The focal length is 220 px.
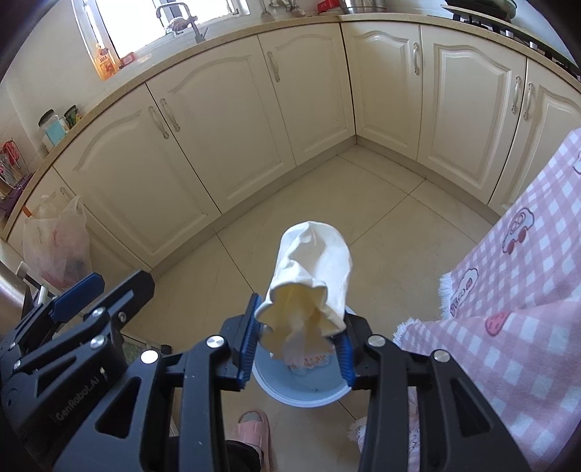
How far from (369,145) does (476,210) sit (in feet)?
2.231

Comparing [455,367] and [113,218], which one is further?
[113,218]

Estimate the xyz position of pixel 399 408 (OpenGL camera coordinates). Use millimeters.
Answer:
(31, -47, -45)

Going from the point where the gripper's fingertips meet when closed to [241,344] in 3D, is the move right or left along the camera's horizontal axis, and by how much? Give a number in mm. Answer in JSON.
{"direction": "left", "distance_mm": 21}

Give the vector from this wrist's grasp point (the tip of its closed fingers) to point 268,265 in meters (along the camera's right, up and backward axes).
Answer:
(-0.096, -0.051, -0.739)

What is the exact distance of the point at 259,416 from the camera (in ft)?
1.709

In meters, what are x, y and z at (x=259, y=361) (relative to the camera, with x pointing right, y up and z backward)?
(-0.072, -0.260, -0.437)

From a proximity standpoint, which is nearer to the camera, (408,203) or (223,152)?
(223,152)

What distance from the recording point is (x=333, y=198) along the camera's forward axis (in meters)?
0.998

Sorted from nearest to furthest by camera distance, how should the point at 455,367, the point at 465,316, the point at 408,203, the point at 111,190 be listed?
1. the point at 455,367
2. the point at 465,316
3. the point at 111,190
4. the point at 408,203

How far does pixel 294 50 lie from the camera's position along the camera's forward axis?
653mm

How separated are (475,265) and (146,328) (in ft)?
3.783

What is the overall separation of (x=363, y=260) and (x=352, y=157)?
0.655 m

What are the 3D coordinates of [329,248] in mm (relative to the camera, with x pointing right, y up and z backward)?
(19, -3, -118)

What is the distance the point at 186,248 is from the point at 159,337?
1.406 ft

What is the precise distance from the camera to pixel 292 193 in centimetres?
107.4

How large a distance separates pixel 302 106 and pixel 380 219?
0.598 m

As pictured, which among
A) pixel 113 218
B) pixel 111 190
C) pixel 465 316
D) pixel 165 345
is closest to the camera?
pixel 465 316

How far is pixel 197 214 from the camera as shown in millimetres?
901

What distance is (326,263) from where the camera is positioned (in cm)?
10.9

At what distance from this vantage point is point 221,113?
692 mm

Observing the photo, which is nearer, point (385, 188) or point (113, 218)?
point (113, 218)

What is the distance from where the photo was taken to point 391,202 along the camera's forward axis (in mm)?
911

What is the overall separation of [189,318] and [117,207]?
1.724ft

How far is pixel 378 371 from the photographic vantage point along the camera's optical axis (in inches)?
2.60

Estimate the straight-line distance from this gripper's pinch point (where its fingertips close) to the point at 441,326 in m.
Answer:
0.157

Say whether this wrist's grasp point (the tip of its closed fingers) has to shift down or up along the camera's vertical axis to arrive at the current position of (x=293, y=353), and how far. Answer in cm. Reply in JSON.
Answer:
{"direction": "down", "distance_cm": 2.0}
